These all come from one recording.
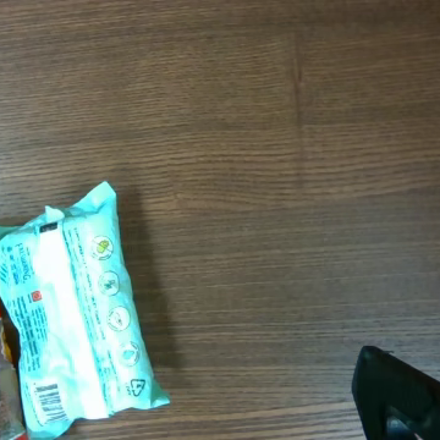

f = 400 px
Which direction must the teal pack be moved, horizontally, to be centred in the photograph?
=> Right.
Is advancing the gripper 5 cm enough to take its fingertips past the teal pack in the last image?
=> No.
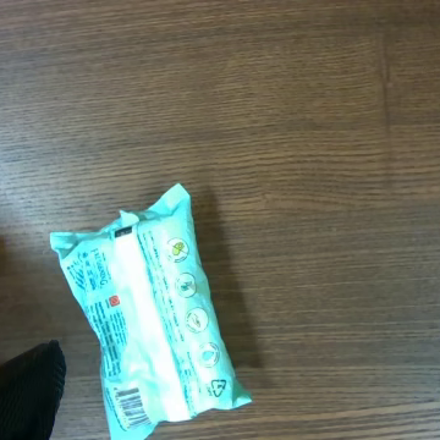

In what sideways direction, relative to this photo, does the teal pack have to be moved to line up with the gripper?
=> Right.
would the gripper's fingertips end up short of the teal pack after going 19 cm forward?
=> No.
